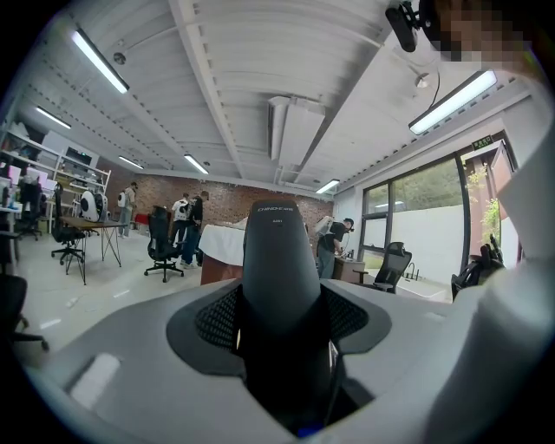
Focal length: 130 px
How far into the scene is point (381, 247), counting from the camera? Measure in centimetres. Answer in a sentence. The z-distance from the camera to point (381, 247) is 258.8 centimetres.
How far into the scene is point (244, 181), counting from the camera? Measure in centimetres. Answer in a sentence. The z-distance from the camera to point (244, 181) is 432.6 centimetres.
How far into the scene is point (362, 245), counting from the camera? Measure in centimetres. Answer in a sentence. The z-distance from the camera to point (362, 245) is 323.8 centimetres.
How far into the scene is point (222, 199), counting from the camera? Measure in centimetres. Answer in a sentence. The z-distance from the camera to point (222, 199) is 418.6 centimetres.
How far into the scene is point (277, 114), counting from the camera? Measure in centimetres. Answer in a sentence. The z-distance from the camera to point (277, 114) is 146.3 centimetres.
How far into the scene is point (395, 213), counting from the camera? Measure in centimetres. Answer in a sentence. The z-distance from the camera to point (395, 213) is 232.6 centimetres.
